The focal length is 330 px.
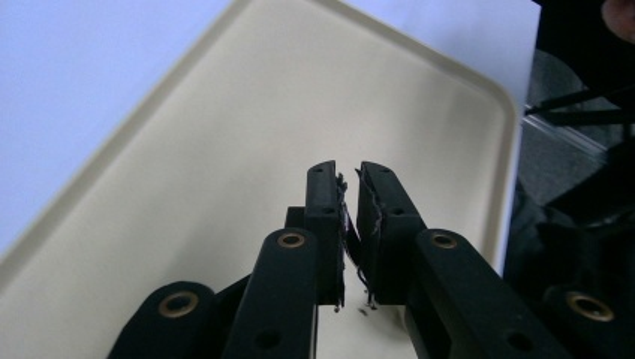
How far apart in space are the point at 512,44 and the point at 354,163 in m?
0.257

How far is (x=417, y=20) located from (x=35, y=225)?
13.94 inches

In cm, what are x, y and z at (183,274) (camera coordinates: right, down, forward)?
(-7.8, 5.5, 18.8)

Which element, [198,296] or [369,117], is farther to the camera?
[369,117]

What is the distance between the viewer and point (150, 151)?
212mm

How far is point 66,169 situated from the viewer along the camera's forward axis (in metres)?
0.197

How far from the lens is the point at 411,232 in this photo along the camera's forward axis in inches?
3.09

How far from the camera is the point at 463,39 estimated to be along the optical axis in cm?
33.8

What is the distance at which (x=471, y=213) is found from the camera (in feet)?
0.833

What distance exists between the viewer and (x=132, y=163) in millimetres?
206

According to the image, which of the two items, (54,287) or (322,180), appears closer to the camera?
(322,180)

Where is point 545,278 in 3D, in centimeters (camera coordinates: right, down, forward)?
(17.8, 7.7, 25.1)

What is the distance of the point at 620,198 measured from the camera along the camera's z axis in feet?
1.218

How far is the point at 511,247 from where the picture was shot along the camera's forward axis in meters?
0.266

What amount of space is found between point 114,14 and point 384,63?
0.223 metres

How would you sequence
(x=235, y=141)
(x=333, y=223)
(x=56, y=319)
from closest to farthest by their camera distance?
(x=333, y=223) < (x=56, y=319) < (x=235, y=141)

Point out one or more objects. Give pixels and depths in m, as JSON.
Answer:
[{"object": "tray", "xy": [187, 172], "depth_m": 0.213}]

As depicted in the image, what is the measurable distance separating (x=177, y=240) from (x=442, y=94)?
0.250 m
